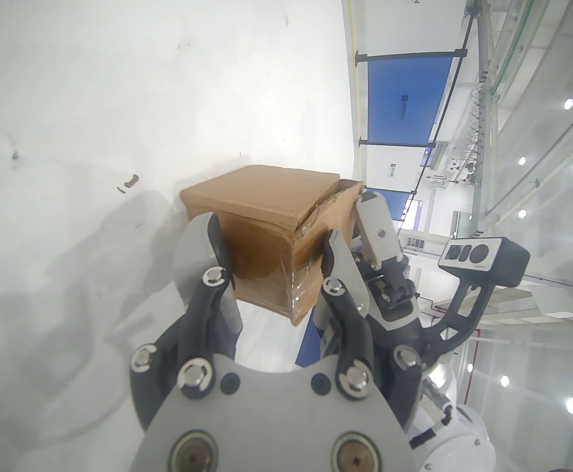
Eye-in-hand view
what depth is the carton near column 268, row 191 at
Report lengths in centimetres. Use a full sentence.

In camera coordinates, the carton near column 268, row 191 has a depth of 12.8 centimeters.

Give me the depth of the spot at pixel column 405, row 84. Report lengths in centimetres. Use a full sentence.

Looking through the camera, the spot at pixel column 405, row 84 is about 256.3 centimeters away.

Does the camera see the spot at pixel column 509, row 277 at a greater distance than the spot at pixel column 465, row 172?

no

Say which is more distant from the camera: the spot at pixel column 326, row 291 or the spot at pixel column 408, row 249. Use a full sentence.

Comparing the spot at pixel column 326, row 291 with the spot at pixel column 408, row 249, the object at greater depth is the spot at pixel column 408, row 249.

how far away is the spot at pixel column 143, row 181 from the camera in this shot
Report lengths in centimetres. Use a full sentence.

The camera sees the spot at pixel column 143, row 181 at a depth of 11.3 centimeters.

